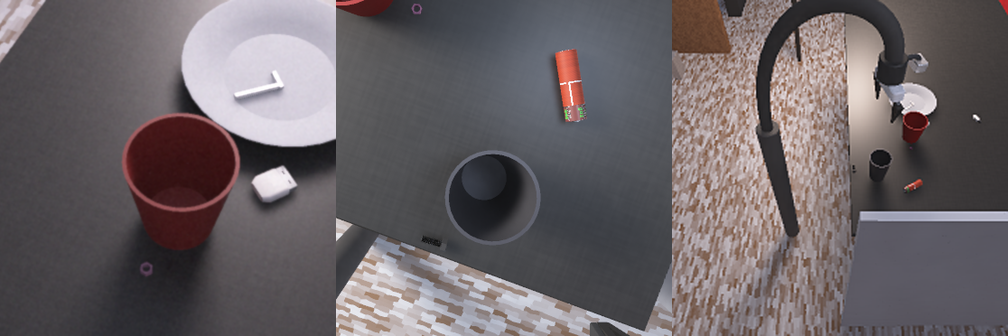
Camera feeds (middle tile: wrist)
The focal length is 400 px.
relative position of the battery at x=571, y=86 wrt fingertips in gripper coords Right by 11.8 cm / up by 9.0 cm / forward by 27.2 cm.
Within 4 cm, is the end effector aimed at the bolt at x=436, y=242? Reply YES or NO. NO.
Along the line the hand is pointing, how far ahead of the fingertips does the cup at x=492, y=197 lie? 28.7 cm.
